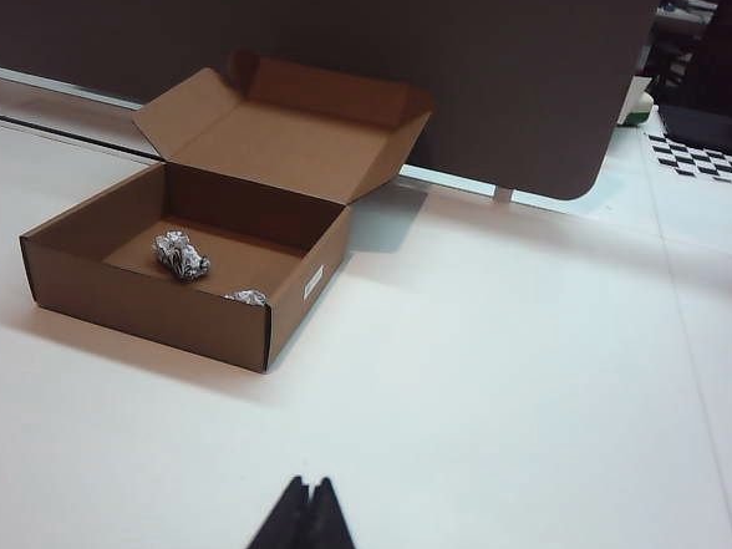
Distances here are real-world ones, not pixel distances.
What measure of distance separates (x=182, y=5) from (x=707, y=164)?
866 millimetres

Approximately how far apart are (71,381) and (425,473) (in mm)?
250

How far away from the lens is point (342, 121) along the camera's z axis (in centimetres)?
68.5

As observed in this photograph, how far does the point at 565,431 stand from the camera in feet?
1.349

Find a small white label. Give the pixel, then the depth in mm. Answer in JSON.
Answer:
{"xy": [313, 281], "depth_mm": 476}

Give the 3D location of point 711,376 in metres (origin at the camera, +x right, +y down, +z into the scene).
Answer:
(0.297, 0.088, 0.487)

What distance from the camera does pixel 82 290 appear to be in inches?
16.95

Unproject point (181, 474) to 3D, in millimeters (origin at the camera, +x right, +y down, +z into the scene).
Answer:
(-111, 121, 341)

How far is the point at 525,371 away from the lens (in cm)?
46.2

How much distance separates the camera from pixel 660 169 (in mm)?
926

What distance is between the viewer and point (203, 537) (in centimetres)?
30.9

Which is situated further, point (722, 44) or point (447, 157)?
point (722, 44)

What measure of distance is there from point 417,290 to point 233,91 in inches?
14.22

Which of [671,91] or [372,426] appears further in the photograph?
[671,91]

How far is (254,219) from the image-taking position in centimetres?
57.8

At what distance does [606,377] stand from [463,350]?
0.390ft

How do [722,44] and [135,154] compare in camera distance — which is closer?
[135,154]

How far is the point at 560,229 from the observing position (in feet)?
2.284
